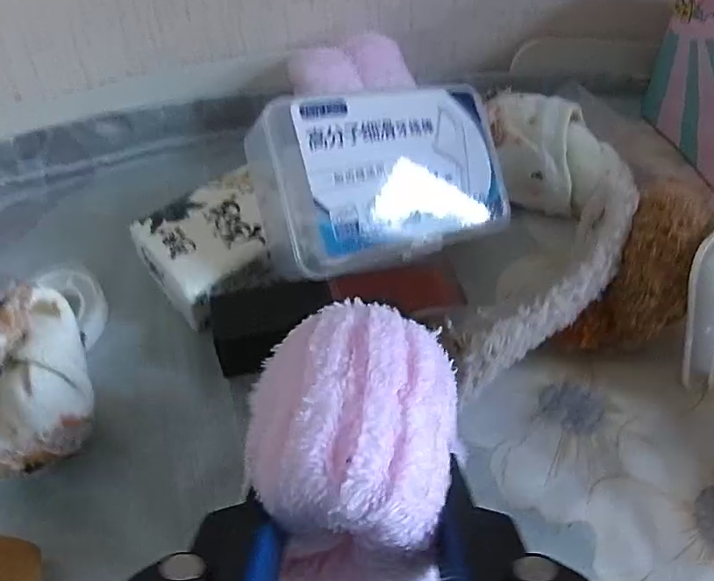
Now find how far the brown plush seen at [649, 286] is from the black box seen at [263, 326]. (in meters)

About 0.140 m apart.

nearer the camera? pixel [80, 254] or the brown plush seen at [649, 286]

The brown plush seen at [649, 286] is closer.

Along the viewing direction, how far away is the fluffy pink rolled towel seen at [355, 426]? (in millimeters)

I'd estimate 90 mm.

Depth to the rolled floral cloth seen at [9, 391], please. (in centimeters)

Roughly 14.1 cm from the viewpoint.

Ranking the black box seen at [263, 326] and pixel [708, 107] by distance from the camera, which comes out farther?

Pixel [708, 107] is the more distant one.

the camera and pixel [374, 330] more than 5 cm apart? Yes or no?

yes

